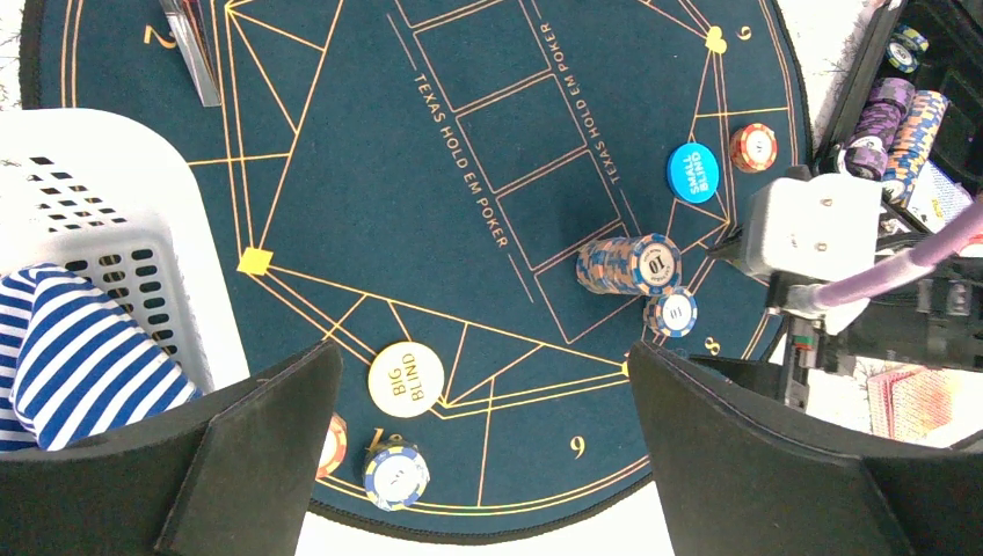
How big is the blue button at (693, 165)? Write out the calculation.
True size ≈ 5.0 cm
Opposite edges: (693, 143), (693, 203)
Size in pixels = 203 − 143 = 60 px
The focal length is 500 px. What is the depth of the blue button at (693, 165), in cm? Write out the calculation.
Distance from the camera = focal length × true size / size in pixels = 500 × 5.0 / 60 = 41.7 cm
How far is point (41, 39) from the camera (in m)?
0.27
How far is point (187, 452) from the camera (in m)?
0.07
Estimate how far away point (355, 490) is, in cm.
32.7
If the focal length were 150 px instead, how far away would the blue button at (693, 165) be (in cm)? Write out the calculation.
Distance from the camera = focal length × true size / size in pixels = 150 × 5.0 / 60 = 12.5 cm
